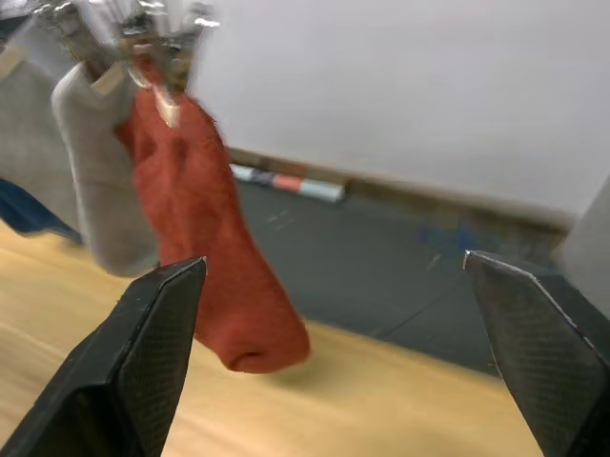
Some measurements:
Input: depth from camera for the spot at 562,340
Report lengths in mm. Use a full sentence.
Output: The spot at 562,340 sits 66 mm from the camera.
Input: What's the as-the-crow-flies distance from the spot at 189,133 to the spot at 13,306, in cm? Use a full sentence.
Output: A string stretched from the spot at 189,133 to the spot at 13,306 would measure 29.5 cm.
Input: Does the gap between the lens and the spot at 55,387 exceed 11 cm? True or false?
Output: false
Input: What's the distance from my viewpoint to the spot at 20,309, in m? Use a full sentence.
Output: From the viewpoint of this photo, the spot at 20,309 is 0.334 m away.
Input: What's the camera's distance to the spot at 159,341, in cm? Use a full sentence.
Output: Along the camera's viewing axis, the spot at 159,341 is 7.1 cm out.
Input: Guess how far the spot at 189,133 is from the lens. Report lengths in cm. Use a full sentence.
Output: The spot at 189,133 sits 17.2 cm from the camera.
